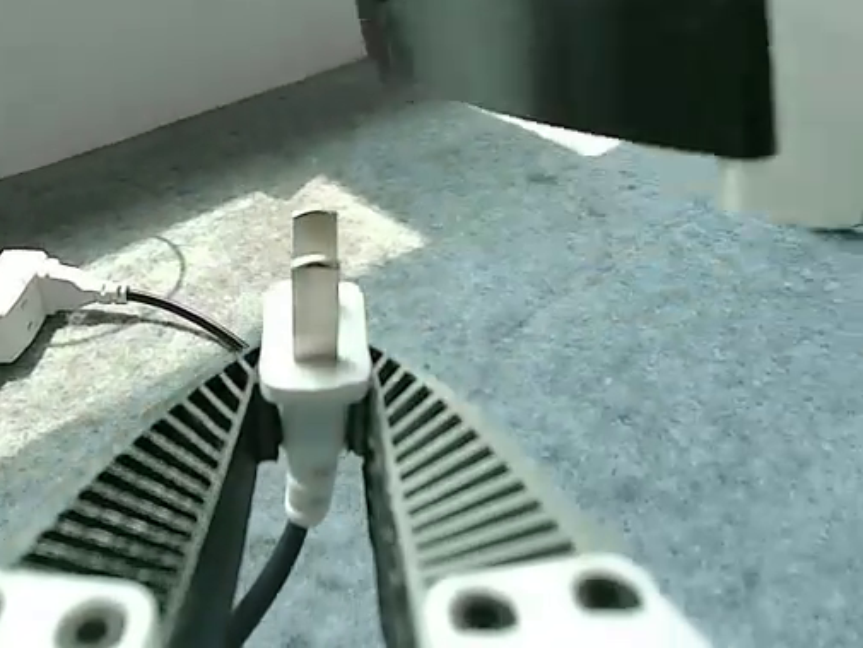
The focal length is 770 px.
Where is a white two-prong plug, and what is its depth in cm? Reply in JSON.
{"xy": [317, 324], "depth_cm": 11.6}
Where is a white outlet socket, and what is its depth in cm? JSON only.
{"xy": [9, 308], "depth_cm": 31.2}
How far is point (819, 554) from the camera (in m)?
0.232
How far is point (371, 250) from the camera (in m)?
0.380
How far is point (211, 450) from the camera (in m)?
0.101
